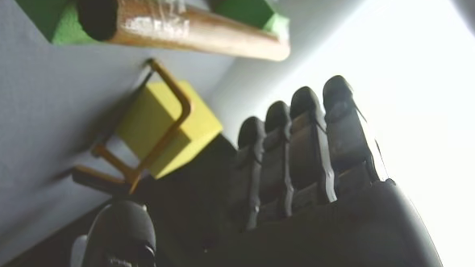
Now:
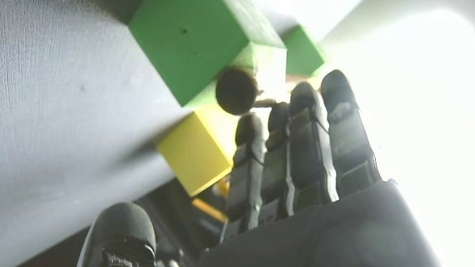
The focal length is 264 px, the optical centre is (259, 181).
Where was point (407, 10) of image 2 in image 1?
out of view
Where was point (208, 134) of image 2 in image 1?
[162, 108]
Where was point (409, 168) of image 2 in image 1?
[394, 133]
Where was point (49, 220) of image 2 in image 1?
[13, 216]
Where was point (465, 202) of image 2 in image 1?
[457, 163]
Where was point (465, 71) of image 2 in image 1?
[441, 17]
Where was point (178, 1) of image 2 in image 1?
out of view
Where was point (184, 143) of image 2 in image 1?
[140, 121]
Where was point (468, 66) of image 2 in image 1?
[443, 11]
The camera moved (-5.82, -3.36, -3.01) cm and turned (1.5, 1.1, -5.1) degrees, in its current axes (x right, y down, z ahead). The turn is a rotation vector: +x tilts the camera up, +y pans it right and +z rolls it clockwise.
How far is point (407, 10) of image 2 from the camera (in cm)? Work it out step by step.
In image 1: out of view, so can't triangulate
Depth ≈ 46.1 cm
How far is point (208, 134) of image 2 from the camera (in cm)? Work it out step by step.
In image 1: (162, 108)
Lens distortion: small
With the camera's turn undone = (162, 108) rotated by (-1.5, -1.1, 5.1) degrees = (164, 106)
Disparity in x = 164 - 208 = -44 px
Pixels from centre = 164 - 259 = -95 px
Depth = (focal length · move right - pixels from centre · move ahead) / disparity = (264 · (-5.82) - (-95) · (-3.01)) / (-44) = (-1536.48 - 285.95) / (-44) = -1822.43 / (-44) = 41.4 cm
